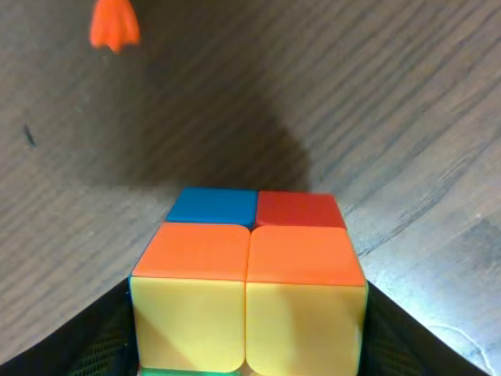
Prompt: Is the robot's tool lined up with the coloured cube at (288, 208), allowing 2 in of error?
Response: yes

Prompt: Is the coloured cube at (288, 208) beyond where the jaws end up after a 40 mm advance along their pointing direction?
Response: no

